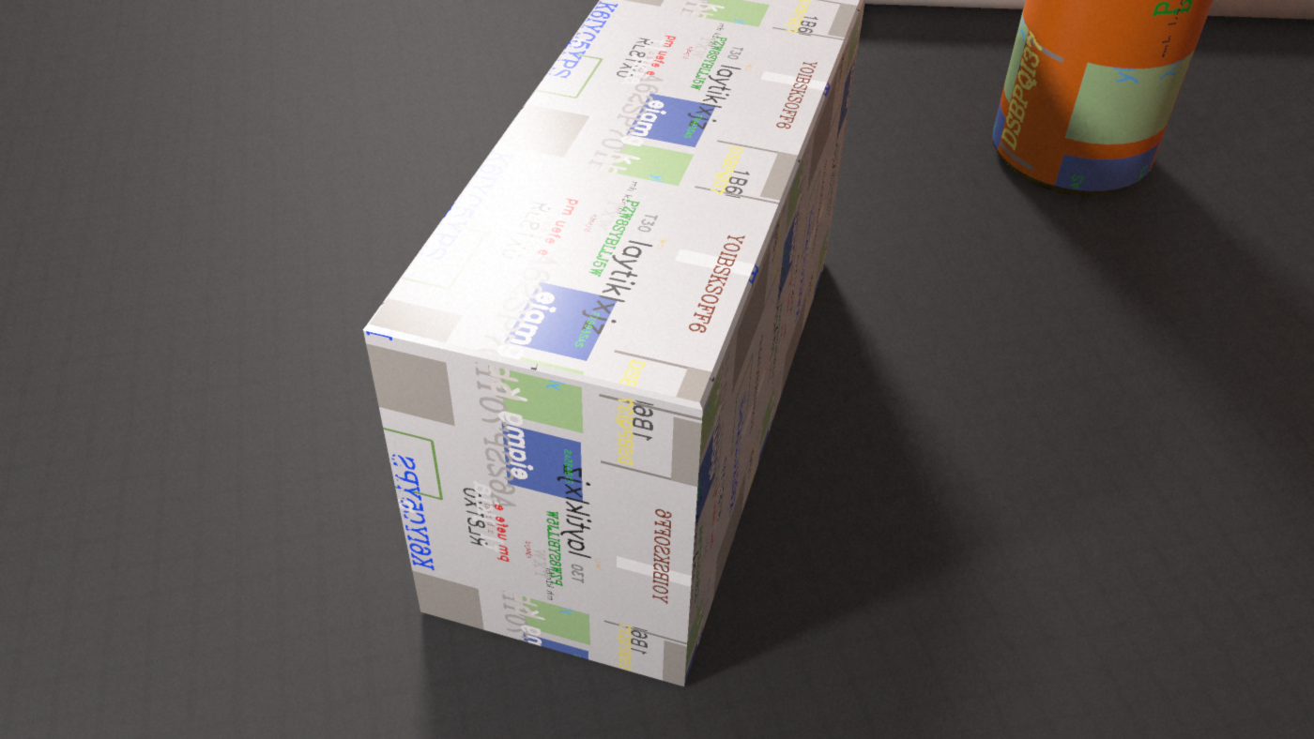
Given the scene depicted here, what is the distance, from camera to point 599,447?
22.0cm

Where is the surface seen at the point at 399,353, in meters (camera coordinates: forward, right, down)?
(0.218, -0.046, -0.003)

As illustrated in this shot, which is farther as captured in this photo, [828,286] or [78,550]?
[828,286]

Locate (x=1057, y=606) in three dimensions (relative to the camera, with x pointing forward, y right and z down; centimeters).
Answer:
(28.4, 9.4, 5.5)

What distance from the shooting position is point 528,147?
0.843 ft

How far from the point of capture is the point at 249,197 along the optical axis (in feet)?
1.28

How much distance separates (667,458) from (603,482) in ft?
0.06

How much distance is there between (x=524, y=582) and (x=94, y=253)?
198 mm

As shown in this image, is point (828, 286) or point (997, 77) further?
point (997, 77)

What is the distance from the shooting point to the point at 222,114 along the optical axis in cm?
42.4

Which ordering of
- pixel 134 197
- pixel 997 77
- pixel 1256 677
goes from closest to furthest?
pixel 1256 677 → pixel 134 197 → pixel 997 77

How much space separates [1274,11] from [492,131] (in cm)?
30.9

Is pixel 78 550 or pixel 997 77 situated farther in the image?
pixel 997 77

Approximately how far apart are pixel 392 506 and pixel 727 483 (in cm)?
9.1

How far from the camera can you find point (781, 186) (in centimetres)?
24.9

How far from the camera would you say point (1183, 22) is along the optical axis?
1.161 ft

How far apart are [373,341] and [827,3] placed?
0.15m

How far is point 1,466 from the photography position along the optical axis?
308 millimetres

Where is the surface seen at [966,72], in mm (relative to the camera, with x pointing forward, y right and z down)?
(454, 115, -111)

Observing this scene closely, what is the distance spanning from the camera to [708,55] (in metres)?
0.28

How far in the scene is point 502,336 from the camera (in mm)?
215

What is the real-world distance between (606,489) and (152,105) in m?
0.28

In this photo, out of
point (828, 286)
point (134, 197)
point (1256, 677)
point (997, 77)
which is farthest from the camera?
point (997, 77)
